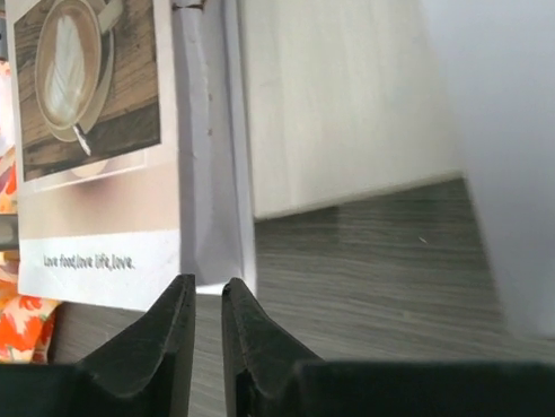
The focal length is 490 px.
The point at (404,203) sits 23.8 cm from the camera.
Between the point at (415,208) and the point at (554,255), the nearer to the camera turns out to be the point at (554,255).
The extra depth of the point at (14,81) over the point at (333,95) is 8.8 cm.
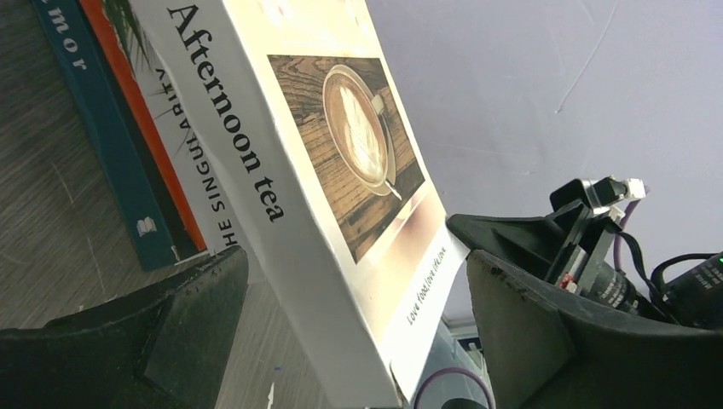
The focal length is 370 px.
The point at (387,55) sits 42.2 cm from the camera.
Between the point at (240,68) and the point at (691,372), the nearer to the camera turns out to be the point at (691,372).
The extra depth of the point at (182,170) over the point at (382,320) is 7.1 cm.
